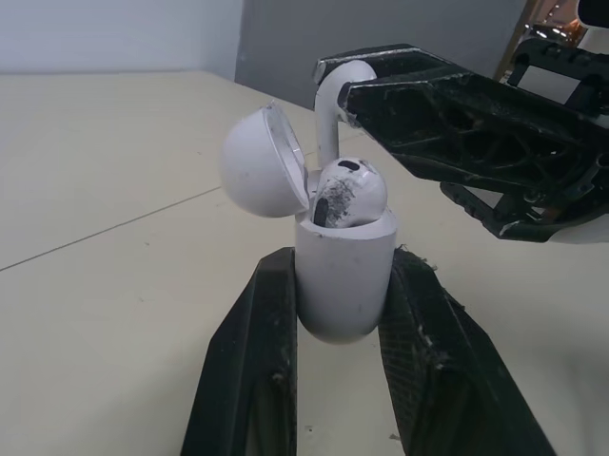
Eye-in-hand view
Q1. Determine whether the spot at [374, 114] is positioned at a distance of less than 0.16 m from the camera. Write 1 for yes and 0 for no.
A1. 1

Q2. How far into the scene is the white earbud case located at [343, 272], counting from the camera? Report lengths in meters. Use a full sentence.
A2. The camera is separated from the white earbud case located at [343, 272] by 0.070 m.

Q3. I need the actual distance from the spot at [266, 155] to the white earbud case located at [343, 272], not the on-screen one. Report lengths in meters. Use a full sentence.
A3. The distance of the spot at [266, 155] from the white earbud case located at [343, 272] is about 0.026 m.

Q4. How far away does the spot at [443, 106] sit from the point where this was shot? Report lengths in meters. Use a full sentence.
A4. The z-distance from the camera to the spot at [443, 106] is 0.077 m.

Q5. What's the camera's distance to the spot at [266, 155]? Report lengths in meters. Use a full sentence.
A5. By my estimate, the spot at [266, 155] is 0.070 m from the camera.

